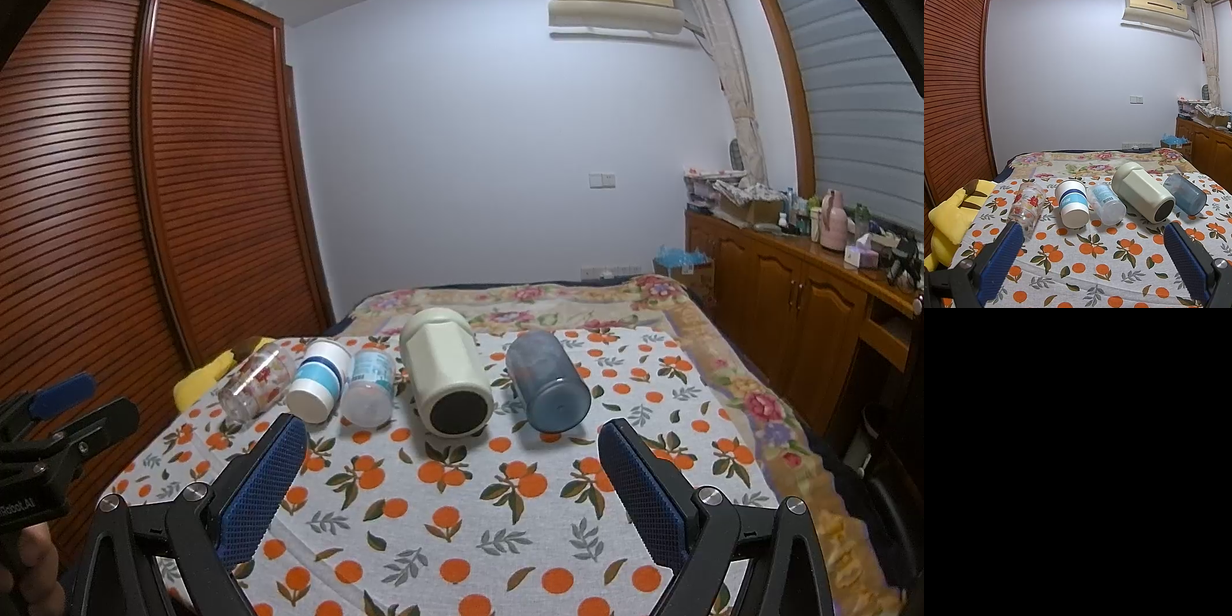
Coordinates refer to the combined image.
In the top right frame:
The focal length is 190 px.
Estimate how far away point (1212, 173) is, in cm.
167.8
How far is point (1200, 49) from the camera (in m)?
1.954
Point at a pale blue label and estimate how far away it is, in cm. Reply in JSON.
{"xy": [1103, 193], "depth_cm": 37.7}
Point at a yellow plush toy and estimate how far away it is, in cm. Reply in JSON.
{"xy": [951, 217], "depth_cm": 44.9}
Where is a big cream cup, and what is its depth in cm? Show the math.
Pixel: (1143, 191)
Opposite edges: (1130, 205), (1155, 179)
Size in the image = √((1155 - 1130)² + (205 - 179)²) = 36 px
Physical size ≈ 7.5 cm
Distance from the camera = focal length × physical size / size in the image = 190 × 7.5 / 36 = 39.6 cm
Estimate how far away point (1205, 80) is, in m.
2.083
